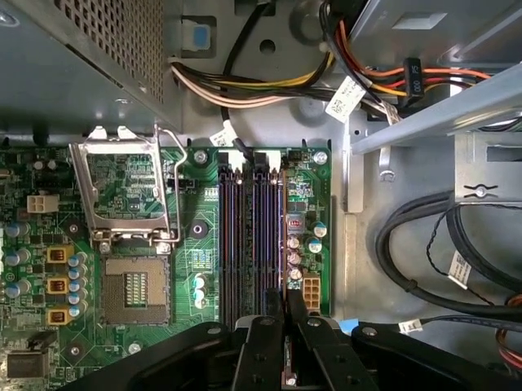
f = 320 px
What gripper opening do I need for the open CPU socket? About 4.0 centimeters
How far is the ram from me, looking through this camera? About 18.6 centimeters
